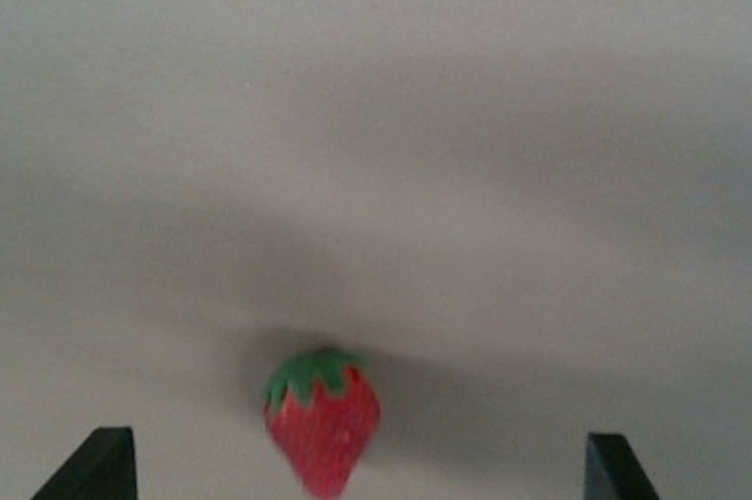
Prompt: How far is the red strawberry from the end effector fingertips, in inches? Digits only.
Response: 1.6

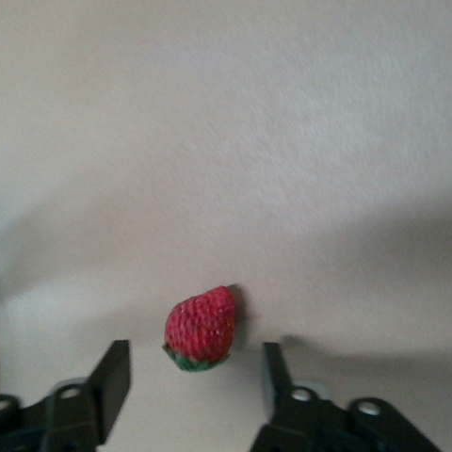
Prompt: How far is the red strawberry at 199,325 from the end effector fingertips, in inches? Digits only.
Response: 0.7

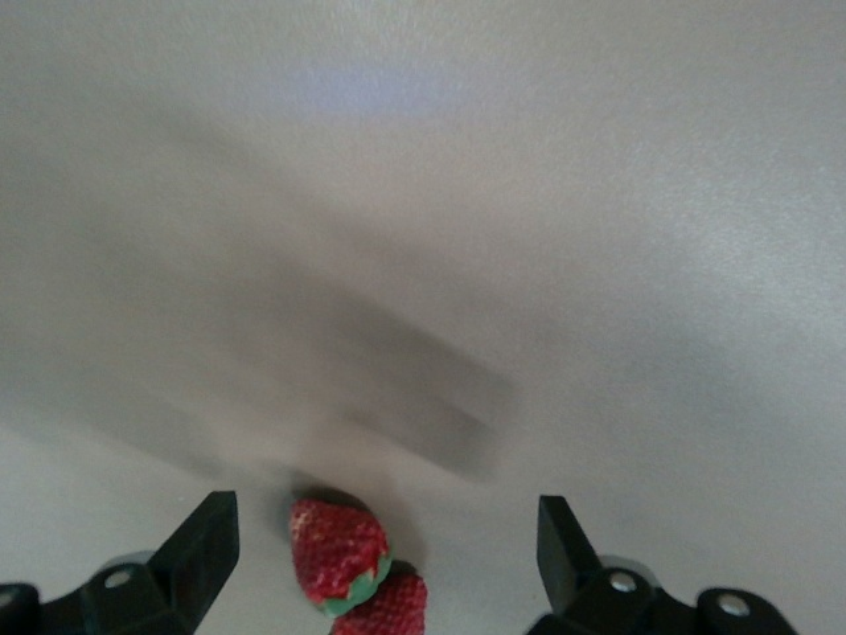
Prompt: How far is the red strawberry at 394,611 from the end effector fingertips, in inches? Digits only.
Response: 1.6

